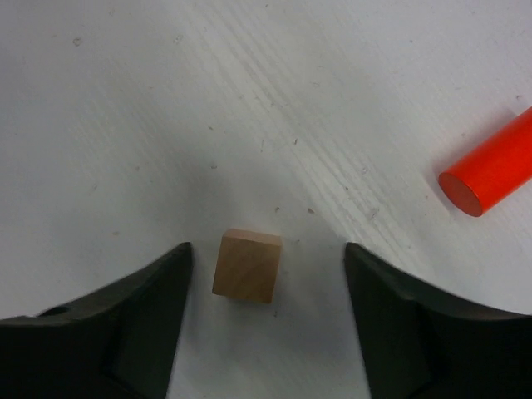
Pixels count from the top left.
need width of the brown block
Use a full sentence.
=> From the image, the width of the brown block is estimated at 2.5 centimetres.
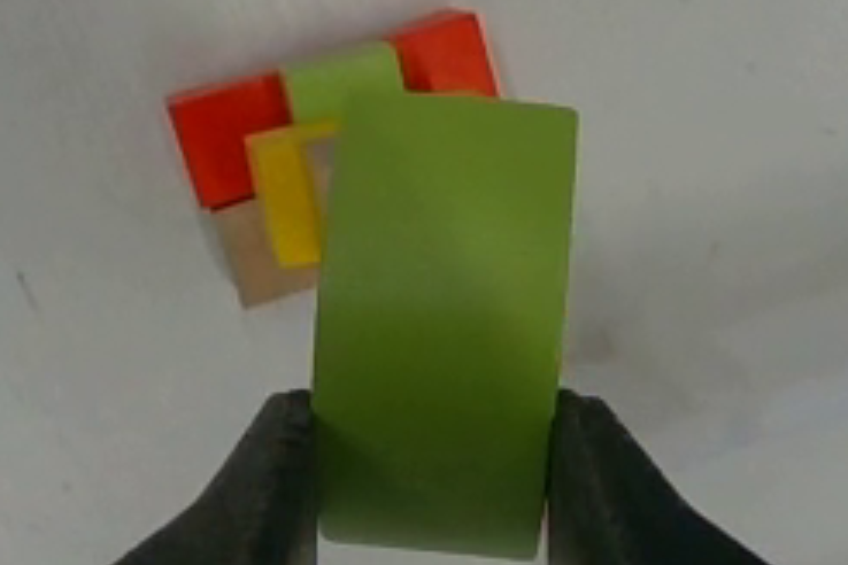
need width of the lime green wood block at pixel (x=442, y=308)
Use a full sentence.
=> From the image, the width of the lime green wood block at pixel (x=442, y=308) is estimated at 2.6 centimetres.
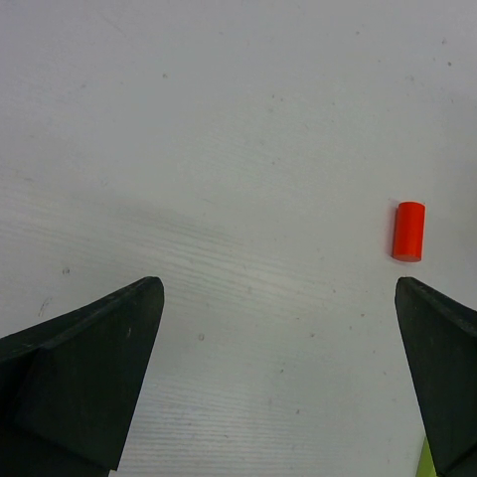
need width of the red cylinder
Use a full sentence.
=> From the image, the width of the red cylinder is estimated at 2.4 centimetres.
